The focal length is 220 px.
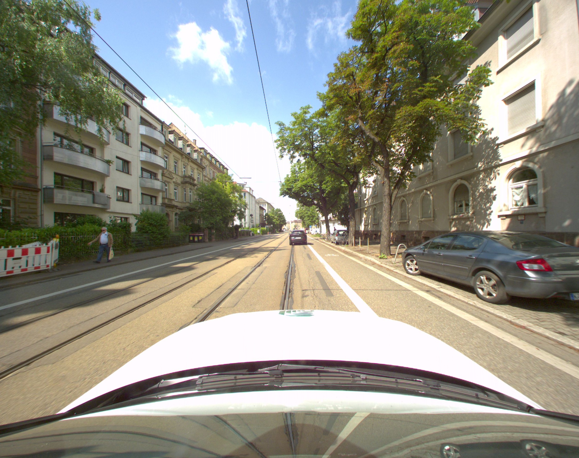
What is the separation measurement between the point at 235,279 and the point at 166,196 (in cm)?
2827

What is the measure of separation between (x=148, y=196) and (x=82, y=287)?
2333 cm

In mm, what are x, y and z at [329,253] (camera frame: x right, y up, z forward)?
(2344, -1669, 14213)

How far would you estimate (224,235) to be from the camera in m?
34.8

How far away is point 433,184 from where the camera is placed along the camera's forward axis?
13539mm

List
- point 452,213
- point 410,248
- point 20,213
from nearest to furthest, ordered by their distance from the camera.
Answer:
point 410,248 → point 452,213 → point 20,213

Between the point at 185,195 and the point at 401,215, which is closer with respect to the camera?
the point at 401,215

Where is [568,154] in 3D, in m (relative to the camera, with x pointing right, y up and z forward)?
(8.78, 2.30, 6.93)

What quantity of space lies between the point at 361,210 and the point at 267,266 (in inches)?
863

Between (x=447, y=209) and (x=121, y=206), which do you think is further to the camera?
(x=121, y=206)

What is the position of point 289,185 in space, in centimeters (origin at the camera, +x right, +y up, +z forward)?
(-48, 550, 2853)

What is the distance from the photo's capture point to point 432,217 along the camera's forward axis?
542 inches

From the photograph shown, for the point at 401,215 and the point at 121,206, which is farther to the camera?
the point at 121,206

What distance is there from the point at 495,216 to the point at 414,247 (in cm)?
550

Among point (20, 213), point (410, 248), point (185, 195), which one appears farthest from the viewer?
point (185, 195)

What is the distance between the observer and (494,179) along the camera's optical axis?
31.3ft

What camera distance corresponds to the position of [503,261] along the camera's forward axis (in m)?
4.25

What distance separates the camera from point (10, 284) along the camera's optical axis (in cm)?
662

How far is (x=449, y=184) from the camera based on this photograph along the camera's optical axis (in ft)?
40.2

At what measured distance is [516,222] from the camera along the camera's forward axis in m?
8.64

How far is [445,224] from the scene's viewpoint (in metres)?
12.6

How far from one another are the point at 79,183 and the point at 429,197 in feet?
94.9

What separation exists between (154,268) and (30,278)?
358 centimetres
